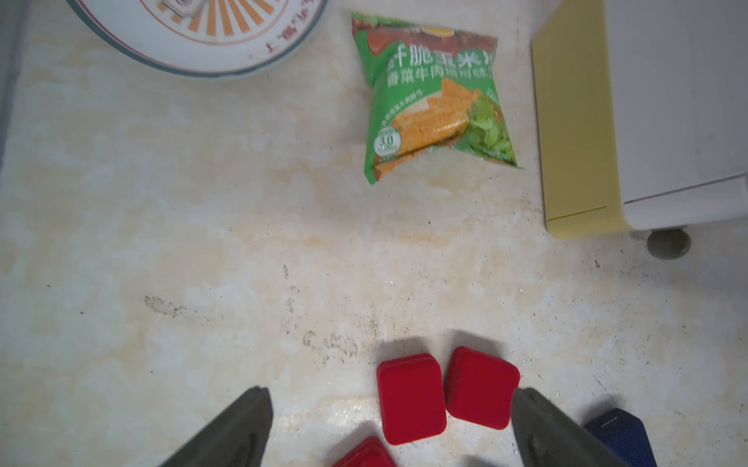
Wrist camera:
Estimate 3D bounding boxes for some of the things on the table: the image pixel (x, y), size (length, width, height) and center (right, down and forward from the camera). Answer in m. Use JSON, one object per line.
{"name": "green snack bag", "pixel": [432, 87], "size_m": [0.128, 0.112, 0.058], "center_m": [0.044, -0.105, 0.219]}

